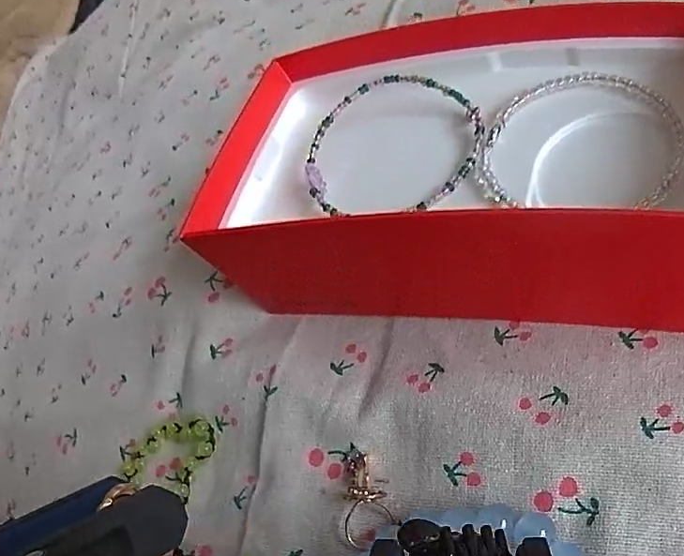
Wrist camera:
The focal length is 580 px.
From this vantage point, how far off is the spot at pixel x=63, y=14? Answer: Its depth is about 754 mm.
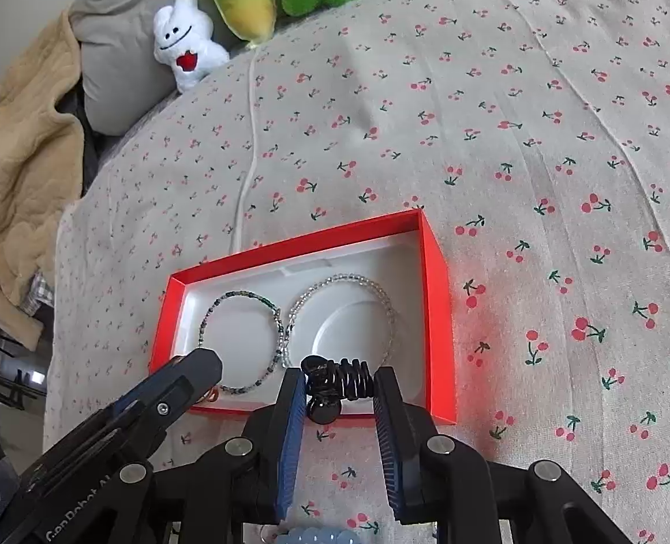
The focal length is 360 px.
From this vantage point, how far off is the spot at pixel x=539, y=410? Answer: Its depth is about 134 mm.
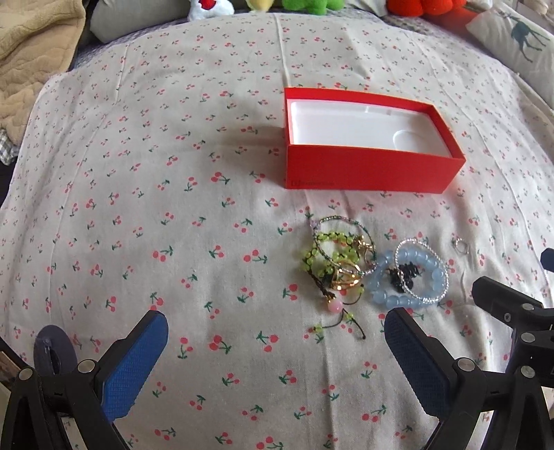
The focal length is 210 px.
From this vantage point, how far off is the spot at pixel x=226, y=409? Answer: Its depth is about 147 mm.
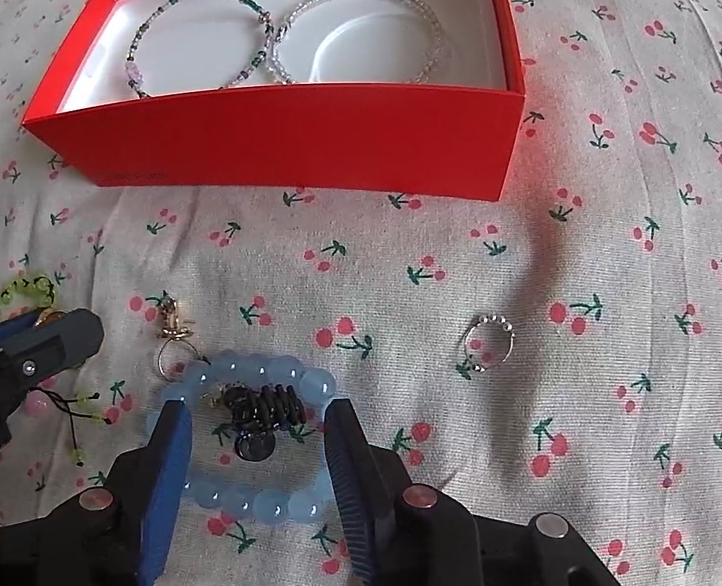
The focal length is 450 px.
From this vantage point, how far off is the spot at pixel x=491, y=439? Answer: Its depth is about 129 mm.
